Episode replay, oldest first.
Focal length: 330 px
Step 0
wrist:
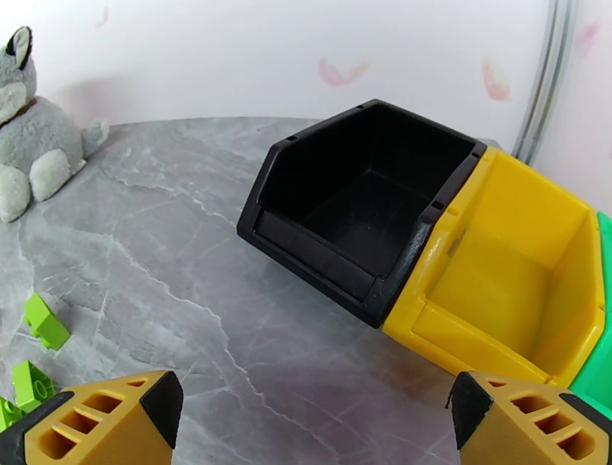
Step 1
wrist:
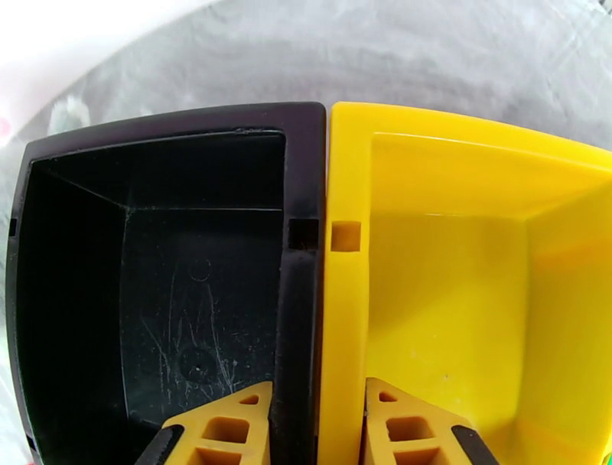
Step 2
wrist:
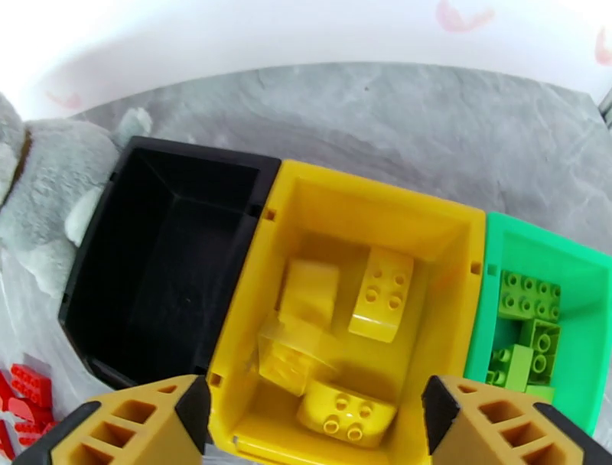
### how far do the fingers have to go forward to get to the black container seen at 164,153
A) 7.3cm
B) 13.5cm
B)

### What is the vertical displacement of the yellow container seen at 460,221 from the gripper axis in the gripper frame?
Up: 1.6cm

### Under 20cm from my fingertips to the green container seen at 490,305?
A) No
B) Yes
B)

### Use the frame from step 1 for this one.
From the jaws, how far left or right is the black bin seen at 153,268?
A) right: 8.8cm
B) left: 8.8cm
B)

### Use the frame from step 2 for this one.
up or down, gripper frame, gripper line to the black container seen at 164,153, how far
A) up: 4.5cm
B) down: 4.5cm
A)

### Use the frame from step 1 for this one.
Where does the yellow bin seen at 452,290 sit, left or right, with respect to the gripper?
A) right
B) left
A)

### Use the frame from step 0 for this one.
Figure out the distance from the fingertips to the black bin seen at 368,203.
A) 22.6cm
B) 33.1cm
A)

